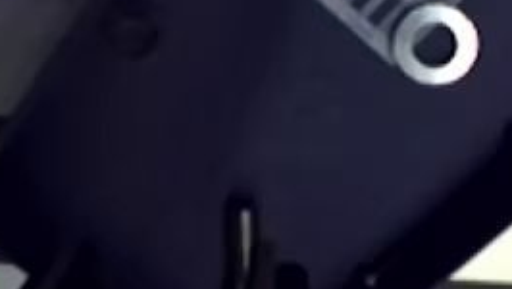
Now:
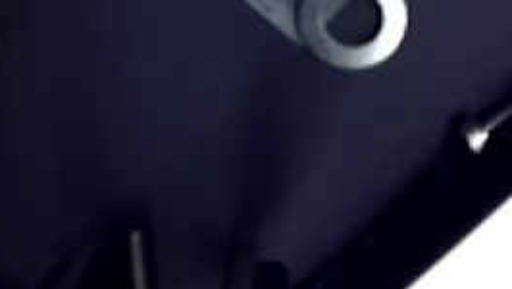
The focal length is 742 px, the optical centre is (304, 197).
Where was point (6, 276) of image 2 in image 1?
[130, 247]
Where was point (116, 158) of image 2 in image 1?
[236, 150]
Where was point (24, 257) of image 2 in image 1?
[148, 230]
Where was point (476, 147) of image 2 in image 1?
out of view
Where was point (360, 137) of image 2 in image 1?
[435, 139]
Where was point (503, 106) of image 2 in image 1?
out of view
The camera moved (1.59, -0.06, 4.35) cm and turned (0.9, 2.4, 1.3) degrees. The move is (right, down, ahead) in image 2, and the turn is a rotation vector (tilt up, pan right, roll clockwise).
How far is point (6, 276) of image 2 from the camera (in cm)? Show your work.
In image 1: (130, 247)
Lens distortion: too large to triangulate
Estimated depth ~ 19.4 cm
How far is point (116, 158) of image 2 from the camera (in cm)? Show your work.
In image 1: (236, 150)
Lens distortion: small
With the camera's turn undone = (236, 150) rotated by (-0.9, -2.4, -1.3) degrees = (204, 163)
Disparity in x = 204 - 116 = 88 px
Pixels from centre = 204 - 304 = -100 px
Depth = (focal length * move right - pixels from centre * move ahead) / disparity = (742 * 1.59 - (-100) * 4.35) / 88 = (1179.78 - (-435)) / 88 = 1614.78 / 88 = 18.3 cm
